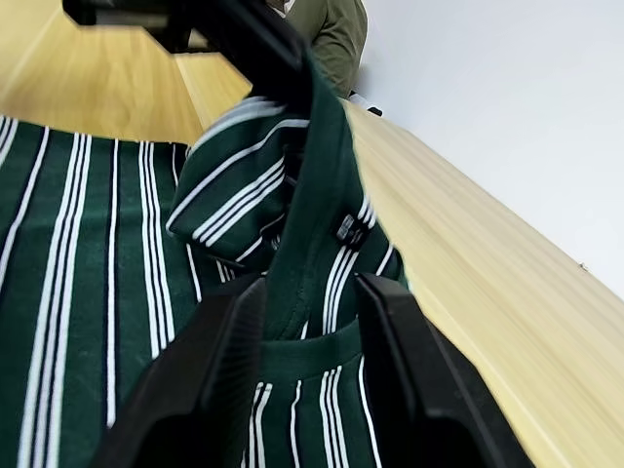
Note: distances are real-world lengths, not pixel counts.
dist the spot at (153,269) to the spot at (163,40)? Roughly is fine. Use a full sentence.
From the spot at (153,269) to the spot at (163,40) it is 130 mm.
Is the spot at (521,372) or is the spot at (163,40) the farther one from the camera? Use a full sentence.
Checking the spot at (521,372) against the spot at (163,40), the farther from the camera turns out to be the spot at (521,372).
How far off is the spot at (258,195) from the spot at (195,271)? Roughly is fine. Use a full sentence.
Measured in 3D, the distance from the spot at (195,271) to the spot at (258,195) is 56 mm.
distance from the spot at (61,224) to the spot at (521,372)? Roughly is fine. Use a full sentence.
The distance separating the spot at (61,224) and the spot at (521,372) is roughly 316 mm.
What is the depth value of the spot at (354,262)? Roughly is fine. Use a full sentence.
The image puts the spot at (354,262) at a depth of 152 mm.
Does the spot at (61,224) fall at a range of less than 200 mm from the camera?
yes
Tell me if the spot at (195,271) is beyond 300 mm from the camera.
no
